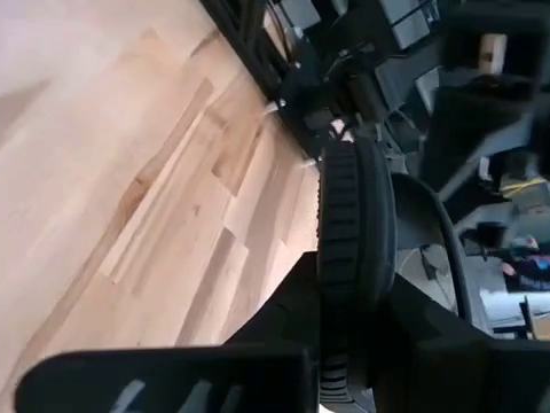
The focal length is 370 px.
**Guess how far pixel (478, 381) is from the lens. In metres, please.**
0.042 m.

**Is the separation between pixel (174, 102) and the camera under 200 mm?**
No.

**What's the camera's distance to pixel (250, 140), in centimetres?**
47.4 cm.

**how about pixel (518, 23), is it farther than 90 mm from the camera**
Yes.

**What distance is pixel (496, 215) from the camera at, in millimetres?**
243 mm.

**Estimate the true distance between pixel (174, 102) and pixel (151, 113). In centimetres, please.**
3.6 cm.

